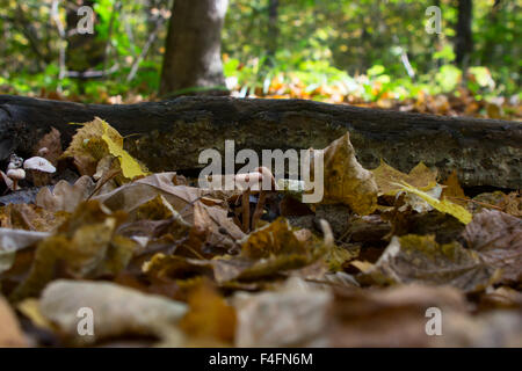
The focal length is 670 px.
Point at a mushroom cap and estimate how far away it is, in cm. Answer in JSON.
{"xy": [38, 165], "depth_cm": 47.0}
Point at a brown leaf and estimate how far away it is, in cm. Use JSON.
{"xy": [109, 311], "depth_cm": 27.7}
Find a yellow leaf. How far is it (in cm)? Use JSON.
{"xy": [101, 147], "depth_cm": 48.7}
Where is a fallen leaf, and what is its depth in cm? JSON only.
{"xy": [429, 264], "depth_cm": 34.4}
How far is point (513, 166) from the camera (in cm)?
53.5
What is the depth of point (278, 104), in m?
0.54
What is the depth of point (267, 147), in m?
0.54
